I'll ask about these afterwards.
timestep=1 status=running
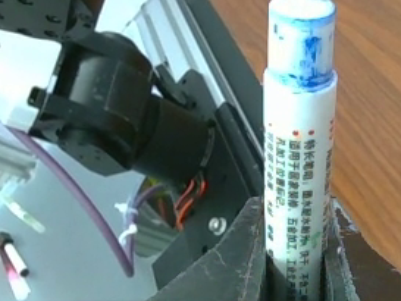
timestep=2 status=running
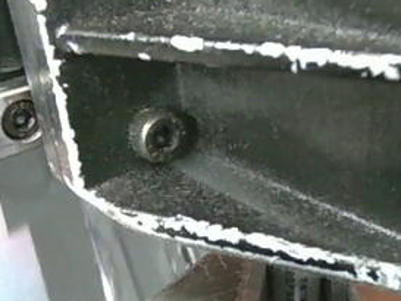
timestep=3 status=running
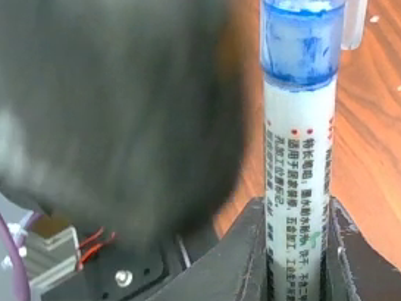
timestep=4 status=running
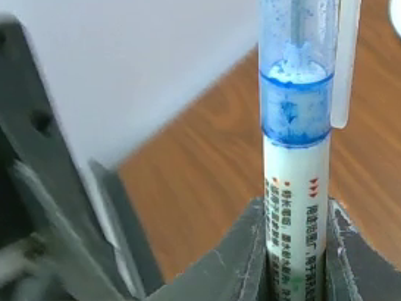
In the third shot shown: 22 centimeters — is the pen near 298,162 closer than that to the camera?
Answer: yes
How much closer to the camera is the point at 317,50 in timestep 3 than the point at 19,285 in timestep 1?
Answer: 58.3 centimeters
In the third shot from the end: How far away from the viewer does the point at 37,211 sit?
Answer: about 48.8 centimeters
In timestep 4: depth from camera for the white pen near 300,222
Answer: about 9.9 centimeters
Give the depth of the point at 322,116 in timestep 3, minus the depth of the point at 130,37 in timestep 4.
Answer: -66.0 centimeters
